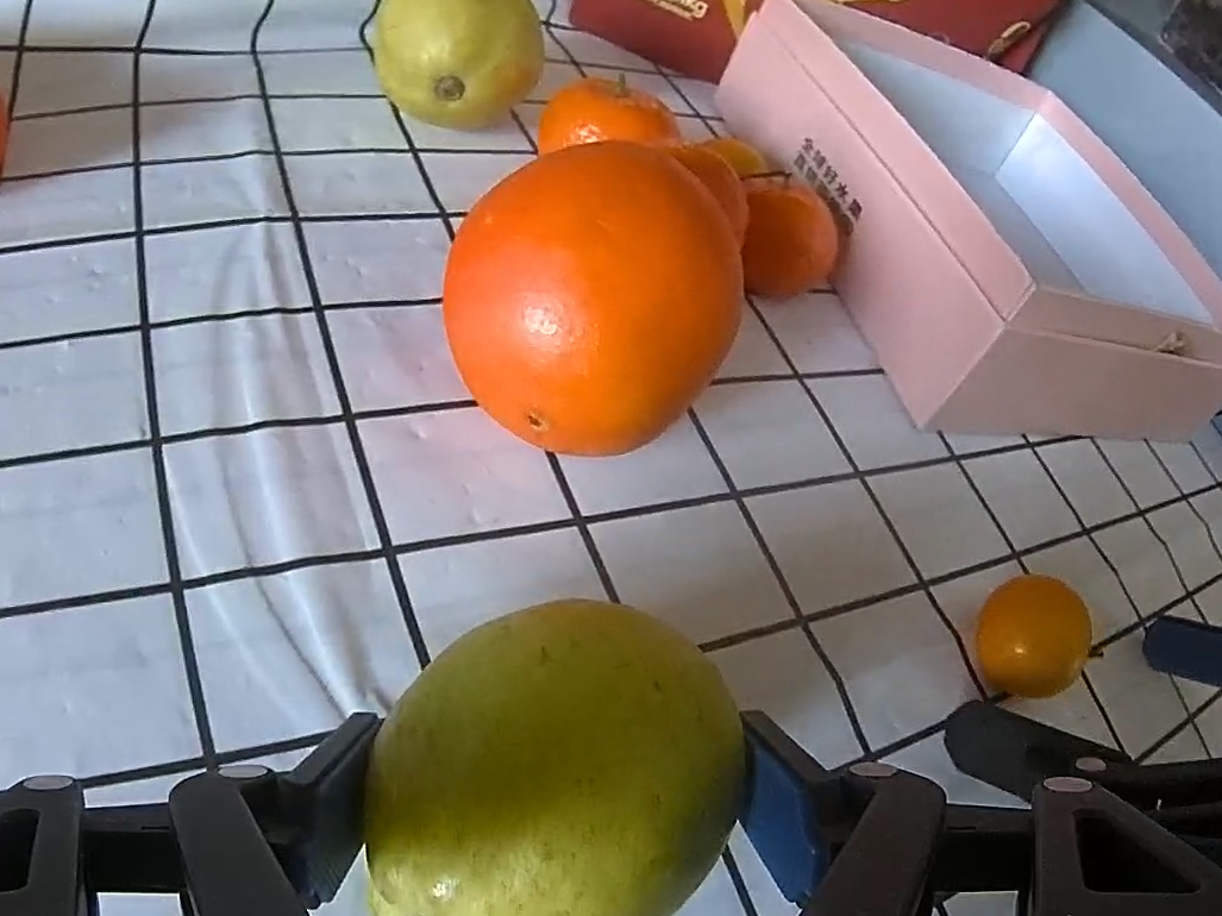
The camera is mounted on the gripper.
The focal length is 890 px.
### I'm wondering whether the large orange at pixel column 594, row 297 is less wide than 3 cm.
No

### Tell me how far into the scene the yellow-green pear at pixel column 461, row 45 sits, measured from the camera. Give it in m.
Roughly 0.256 m from the viewpoint.

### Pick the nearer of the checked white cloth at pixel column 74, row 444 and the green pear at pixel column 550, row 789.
The green pear, by the look of it.

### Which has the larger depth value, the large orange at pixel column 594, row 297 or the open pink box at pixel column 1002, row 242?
Looks like the open pink box.

